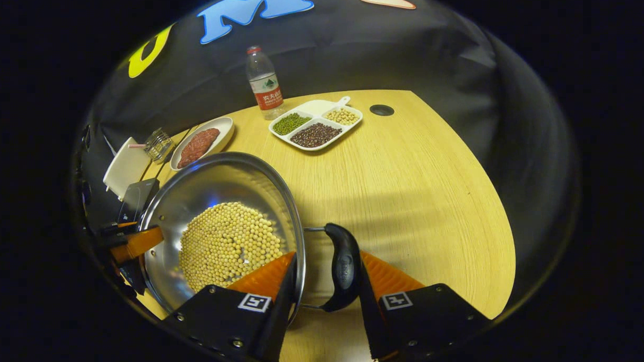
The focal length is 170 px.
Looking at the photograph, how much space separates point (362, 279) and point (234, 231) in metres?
0.179

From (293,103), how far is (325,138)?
24.2 centimetres

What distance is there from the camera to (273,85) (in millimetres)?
306

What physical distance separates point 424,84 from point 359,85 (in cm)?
20.6

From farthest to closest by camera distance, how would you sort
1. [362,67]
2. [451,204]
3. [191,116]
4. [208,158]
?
1. [191,116]
2. [362,67]
3. [208,158]
4. [451,204]

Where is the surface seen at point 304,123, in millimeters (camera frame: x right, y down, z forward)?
(-33, -123, 302)

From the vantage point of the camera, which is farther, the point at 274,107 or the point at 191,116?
the point at 191,116

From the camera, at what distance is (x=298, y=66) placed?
1.191ft

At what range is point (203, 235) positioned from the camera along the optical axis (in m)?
0.195

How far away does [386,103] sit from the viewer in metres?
0.349

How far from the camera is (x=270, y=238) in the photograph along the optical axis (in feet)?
0.607

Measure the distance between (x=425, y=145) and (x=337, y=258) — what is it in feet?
0.815

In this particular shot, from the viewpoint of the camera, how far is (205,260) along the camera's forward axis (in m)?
0.168

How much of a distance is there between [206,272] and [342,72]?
579mm

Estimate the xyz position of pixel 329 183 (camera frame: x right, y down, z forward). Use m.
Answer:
(0.011, 0.004, 0.224)

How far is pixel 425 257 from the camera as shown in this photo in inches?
5.43

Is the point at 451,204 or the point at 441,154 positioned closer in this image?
the point at 451,204

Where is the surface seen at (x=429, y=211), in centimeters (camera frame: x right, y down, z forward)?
(13.1, 4.1, 17.1)

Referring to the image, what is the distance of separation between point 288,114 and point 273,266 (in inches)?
13.60

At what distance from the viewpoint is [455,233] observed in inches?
5.65

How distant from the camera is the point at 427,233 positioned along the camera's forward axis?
0.507 feet

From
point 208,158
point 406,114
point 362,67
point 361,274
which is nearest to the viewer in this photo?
point 361,274
